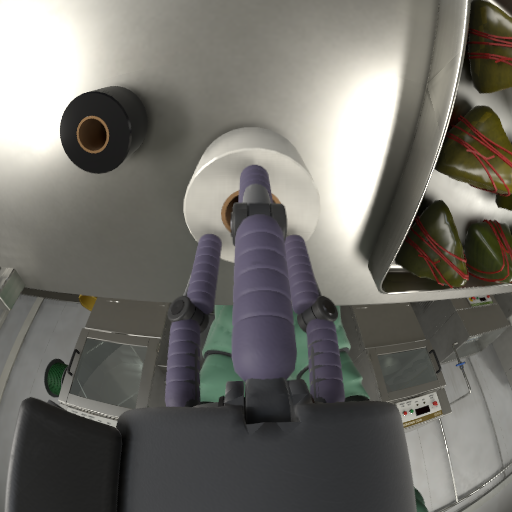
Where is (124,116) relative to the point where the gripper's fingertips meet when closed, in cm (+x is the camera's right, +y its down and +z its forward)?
(-7.4, -7.0, -1.4)

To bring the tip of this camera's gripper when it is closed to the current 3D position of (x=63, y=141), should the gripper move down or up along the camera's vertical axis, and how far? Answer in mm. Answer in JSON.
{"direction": "up", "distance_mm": 64}

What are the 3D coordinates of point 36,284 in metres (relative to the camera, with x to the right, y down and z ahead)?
(-0.306, 0.040, 0.256)

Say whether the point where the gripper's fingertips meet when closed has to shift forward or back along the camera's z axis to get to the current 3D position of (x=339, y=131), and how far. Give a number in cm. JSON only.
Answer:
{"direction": "forward", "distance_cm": 2.5}

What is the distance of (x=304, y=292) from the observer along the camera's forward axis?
0.378 feet

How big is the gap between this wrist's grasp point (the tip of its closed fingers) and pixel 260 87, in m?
0.097

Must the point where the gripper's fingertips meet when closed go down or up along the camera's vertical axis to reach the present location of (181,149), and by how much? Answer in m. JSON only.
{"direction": "up", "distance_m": 0.065}

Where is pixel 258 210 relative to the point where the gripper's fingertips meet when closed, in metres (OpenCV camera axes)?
(0.002, -0.003, -0.058)

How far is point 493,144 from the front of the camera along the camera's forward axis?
0.109 m

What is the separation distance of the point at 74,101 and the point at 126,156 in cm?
5.2

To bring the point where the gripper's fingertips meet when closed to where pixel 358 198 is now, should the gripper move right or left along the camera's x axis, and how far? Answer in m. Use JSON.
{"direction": "right", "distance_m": 0.086}

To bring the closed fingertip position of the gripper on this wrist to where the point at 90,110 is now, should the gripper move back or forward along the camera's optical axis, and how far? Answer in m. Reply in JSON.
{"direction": "back", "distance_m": 0.021}

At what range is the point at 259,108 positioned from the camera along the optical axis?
14.5cm

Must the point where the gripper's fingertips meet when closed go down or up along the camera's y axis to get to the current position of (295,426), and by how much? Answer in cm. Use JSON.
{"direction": "down", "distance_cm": 3.7}

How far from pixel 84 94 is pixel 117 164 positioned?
52 millimetres

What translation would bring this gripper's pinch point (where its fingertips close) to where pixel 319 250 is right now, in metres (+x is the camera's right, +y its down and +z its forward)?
(0.060, 0.005, 0.099)

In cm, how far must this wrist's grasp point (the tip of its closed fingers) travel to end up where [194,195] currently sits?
4.0

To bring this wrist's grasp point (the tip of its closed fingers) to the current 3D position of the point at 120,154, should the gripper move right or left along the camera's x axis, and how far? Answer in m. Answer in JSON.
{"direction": "left", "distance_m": 0.082}

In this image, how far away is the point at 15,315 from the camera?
1.948m

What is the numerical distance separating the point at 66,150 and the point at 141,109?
58mm
